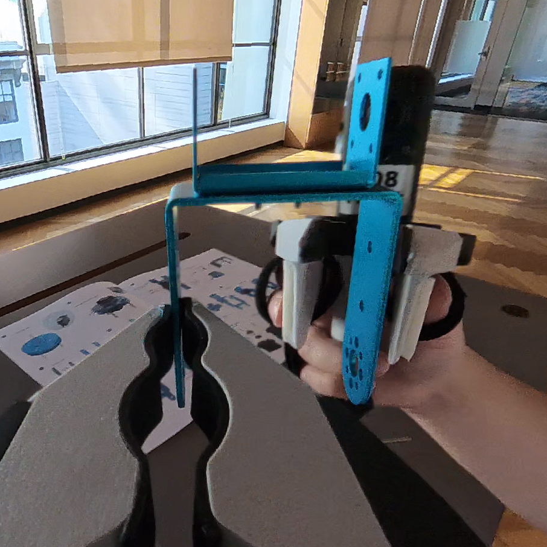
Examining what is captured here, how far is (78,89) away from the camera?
4262 millimetres

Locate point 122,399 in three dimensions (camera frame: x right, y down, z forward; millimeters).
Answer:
(-30, 25, 89)

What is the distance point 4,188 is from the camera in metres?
3.484

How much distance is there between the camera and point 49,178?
12.516 ft

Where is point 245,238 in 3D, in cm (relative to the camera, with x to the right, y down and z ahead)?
(-5.9, -5.7, 91.5)

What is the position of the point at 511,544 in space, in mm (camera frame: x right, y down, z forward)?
(766, 903, 1649)

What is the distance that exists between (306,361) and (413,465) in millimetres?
233

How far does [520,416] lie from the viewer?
1.142 feet

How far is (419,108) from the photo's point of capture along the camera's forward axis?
11.73 inches

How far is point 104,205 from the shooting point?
434.0cm

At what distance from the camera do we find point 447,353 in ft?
1.015

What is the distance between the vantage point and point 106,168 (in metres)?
4.361

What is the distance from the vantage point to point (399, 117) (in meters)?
0.300
